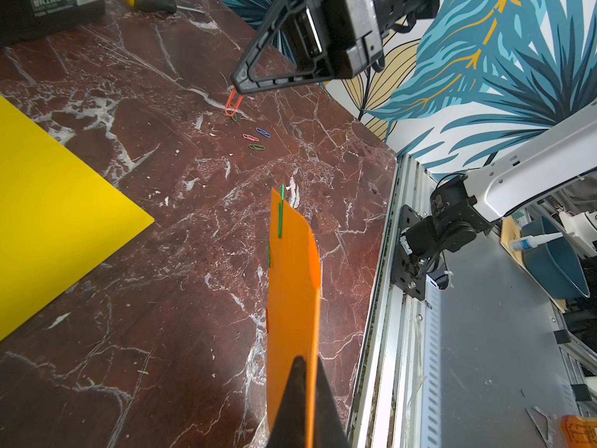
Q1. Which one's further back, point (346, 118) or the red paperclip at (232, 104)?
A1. Point (346, 118)

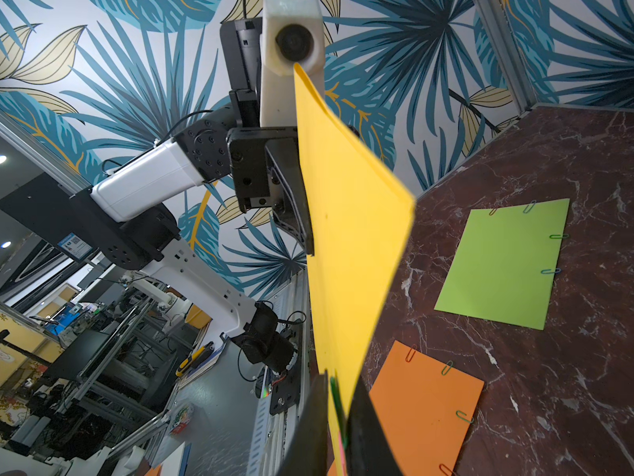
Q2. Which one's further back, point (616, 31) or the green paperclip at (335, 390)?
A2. Point (616, 31)

